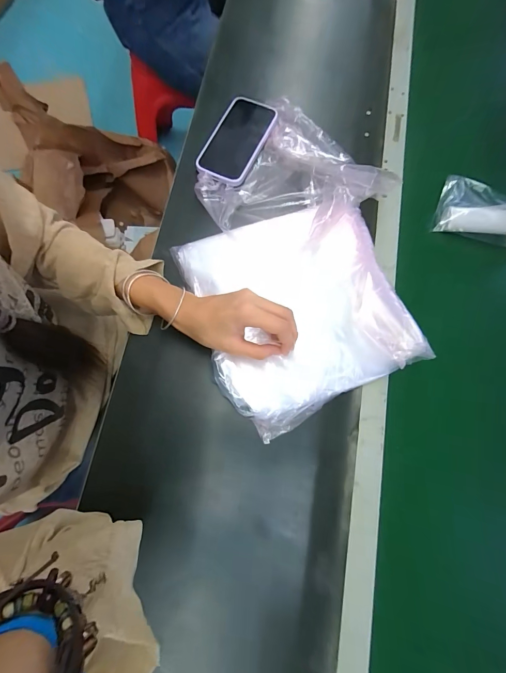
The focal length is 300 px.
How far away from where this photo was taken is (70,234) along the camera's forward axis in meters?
0.364

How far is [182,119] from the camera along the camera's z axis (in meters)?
1.300

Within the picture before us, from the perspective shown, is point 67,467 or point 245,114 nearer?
point 67,467

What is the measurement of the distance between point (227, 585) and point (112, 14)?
1164mm

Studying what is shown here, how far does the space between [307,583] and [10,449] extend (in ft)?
1.133

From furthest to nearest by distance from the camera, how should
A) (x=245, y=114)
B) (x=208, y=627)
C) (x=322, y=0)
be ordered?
(x=322, y=0)
(x=245, y=114)
(x=208, y=627)

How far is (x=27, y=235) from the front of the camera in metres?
0.308

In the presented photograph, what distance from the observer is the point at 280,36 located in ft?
1.738

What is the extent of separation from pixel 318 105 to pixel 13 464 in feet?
2.263

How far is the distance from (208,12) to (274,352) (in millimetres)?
936

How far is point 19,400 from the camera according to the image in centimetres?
32.1

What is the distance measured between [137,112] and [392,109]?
83.0 centimetres

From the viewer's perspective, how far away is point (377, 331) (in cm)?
37.1

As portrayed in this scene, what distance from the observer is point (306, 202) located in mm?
426

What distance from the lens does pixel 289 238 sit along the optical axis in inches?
16.19

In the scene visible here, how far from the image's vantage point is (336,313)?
370 millimetres

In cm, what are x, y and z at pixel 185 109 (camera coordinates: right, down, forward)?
(-27.5, -92.5, 125.8)

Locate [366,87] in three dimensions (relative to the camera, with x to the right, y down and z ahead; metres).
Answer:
(0.188, -0.414, 0.525)

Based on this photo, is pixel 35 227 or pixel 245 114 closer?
pixel 35 227

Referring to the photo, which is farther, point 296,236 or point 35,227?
point 296,236

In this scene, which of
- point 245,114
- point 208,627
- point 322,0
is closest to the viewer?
point 208,627

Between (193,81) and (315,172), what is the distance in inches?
24.16

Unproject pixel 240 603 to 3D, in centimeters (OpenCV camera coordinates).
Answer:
(-1.4, 28.4, 30.7)
